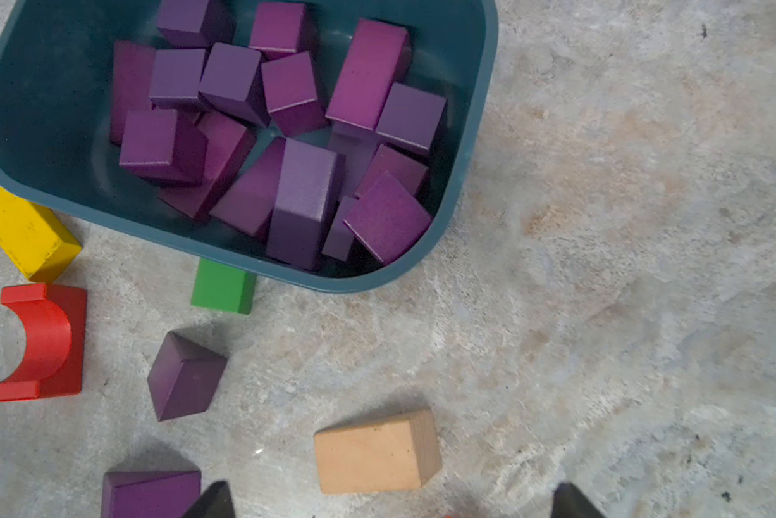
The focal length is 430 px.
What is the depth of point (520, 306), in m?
0.23
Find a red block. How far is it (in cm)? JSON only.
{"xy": [51, 306], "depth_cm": 23.6}
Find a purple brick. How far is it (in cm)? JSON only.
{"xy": [195, 21], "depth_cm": 23.9}
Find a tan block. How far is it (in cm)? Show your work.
Position in the image: (375, 456)
Opposite edges: (318, 467), (437, 445)
Span in the image = √((437 − 318)² + (467 − 445)²) = 121 px
Real span ≈ 6.0 cm
Distance = focal length × real span ÷ span in the image = 430 × 6.0 ÷ 121 = 21.3 cm
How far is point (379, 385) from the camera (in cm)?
22.9
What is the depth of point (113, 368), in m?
0.25
